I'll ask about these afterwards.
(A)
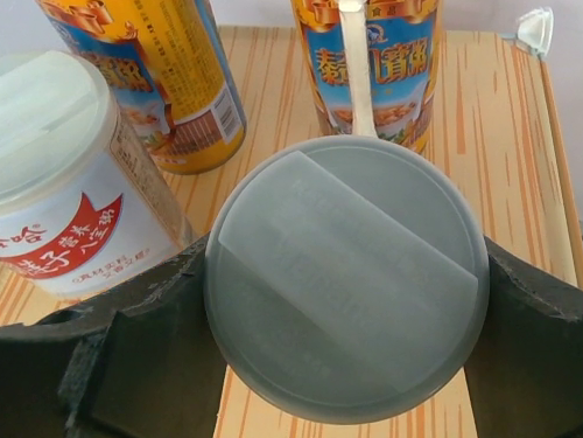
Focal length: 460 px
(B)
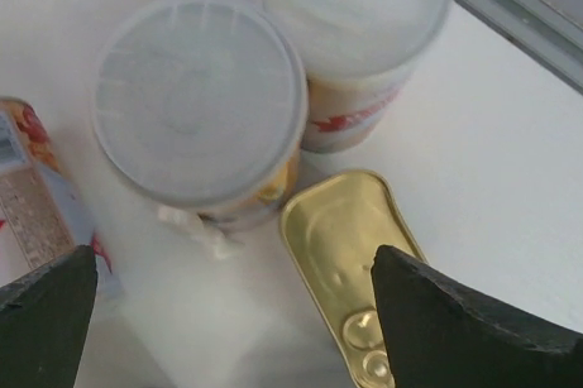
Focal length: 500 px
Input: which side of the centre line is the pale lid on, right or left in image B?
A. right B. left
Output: B. left
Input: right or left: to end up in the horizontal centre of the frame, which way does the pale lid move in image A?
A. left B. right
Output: B. right
